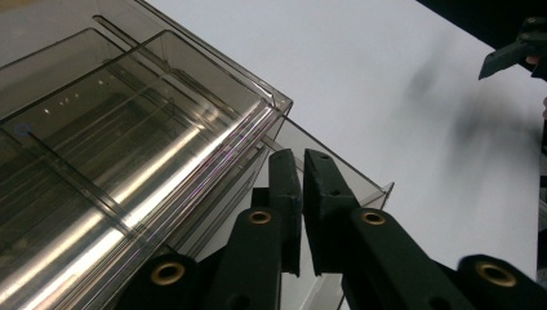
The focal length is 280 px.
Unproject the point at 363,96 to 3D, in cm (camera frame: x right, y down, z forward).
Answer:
(9.9, -6.5, 30.9)

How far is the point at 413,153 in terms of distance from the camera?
28.8cm

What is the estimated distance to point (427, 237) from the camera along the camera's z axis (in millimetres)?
245

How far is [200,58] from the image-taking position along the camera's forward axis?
13.5 centimetres

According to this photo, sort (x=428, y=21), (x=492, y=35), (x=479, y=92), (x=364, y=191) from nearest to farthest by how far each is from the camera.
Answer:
(x=364, y=191), (x=479, y=92), (x=428, y=21), (x=492, y=35)

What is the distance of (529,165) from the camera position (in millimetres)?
327

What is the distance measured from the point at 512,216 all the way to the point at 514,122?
0.491 feet

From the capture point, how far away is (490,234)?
0.867 ft

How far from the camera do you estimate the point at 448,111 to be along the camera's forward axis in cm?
33.6

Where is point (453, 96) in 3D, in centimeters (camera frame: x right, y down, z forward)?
(22.9, -7.5, 35.4)

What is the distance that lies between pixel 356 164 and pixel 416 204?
66 millimetres

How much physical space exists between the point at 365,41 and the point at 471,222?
24.1cm

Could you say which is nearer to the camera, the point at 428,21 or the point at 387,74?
the point at 387,74

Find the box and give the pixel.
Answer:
(129,129)

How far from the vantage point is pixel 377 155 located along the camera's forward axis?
274 mm

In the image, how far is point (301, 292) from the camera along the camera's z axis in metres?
0.20

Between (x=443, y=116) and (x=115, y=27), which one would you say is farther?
(x=443, y=116)
